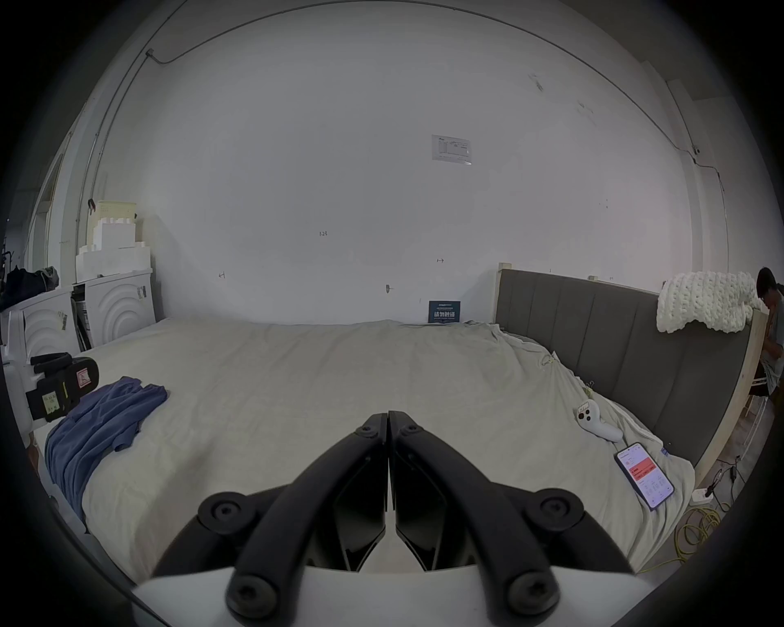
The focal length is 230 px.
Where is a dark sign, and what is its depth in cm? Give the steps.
Location: (442, 310)
Endpoints: (428, 312), (459, 312)
Span in pixels = 459 - 428 = 31 px
True span ~ 17.3 cm
Distance from the camera = focal length * true span / span in pixels = 230 * 17.3 / 31 = 128.4 cm
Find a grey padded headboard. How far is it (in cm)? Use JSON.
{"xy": [564, 314], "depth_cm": 62.2}
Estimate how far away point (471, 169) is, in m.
1.07
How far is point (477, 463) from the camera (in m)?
0.33
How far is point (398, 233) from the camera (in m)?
1.14
